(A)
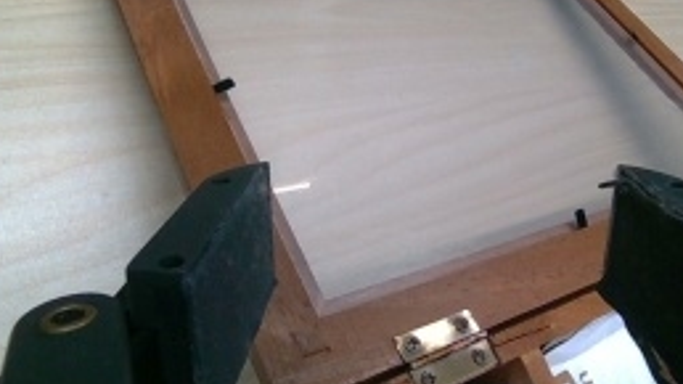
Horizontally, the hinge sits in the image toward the right.
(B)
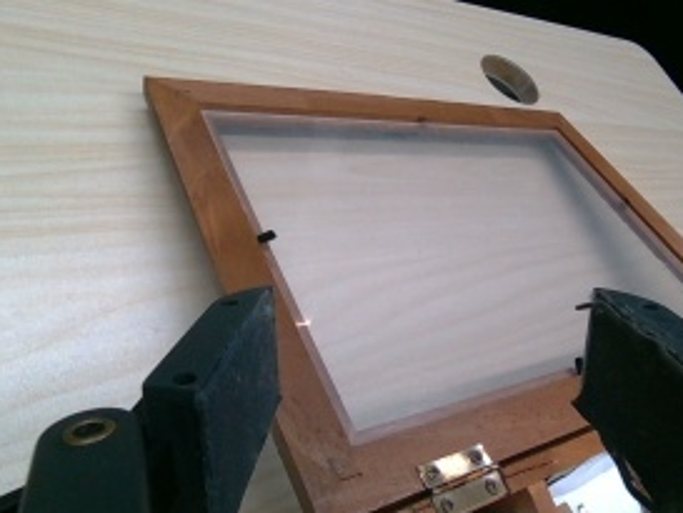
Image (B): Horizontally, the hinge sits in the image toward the right.
